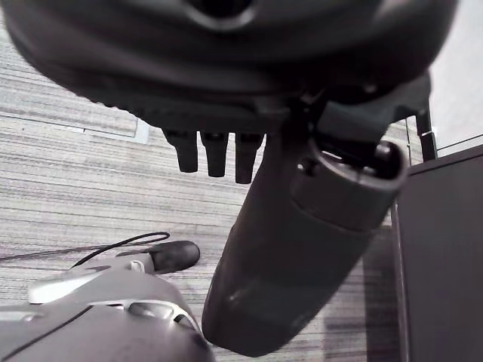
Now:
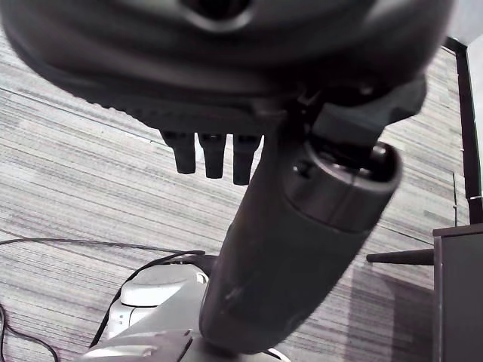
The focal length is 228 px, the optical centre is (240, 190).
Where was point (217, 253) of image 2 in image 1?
moved
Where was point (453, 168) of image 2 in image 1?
out of view
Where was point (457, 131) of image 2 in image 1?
out of view
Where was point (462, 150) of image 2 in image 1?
out of view
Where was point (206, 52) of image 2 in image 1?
on the gripper
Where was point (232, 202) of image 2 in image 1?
moved
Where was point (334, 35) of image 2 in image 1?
on the gripper
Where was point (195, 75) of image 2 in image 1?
on the gripper
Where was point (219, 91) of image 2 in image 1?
on the gripper
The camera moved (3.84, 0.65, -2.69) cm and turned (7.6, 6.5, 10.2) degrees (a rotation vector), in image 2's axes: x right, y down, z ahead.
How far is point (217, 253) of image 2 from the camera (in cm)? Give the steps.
Same point in image 1: it moved, so can't triangulate
Depth ≈ 8.0 cm
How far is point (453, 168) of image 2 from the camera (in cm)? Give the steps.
Same point in image 1: out of view, so can't triangulate
Depth ≈ 59.1 cm
